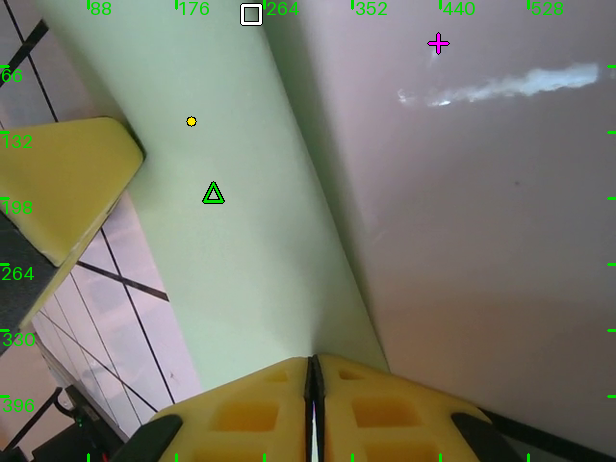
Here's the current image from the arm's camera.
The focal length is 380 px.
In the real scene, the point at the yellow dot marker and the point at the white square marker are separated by 3.2 cm, point to point.
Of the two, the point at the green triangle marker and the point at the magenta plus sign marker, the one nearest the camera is the point at the magenta plus sign marker.
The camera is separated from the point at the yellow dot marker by 8.9 cm.
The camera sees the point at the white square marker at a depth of 6.5 cm.
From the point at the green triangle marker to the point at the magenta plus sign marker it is 6.3 cm.
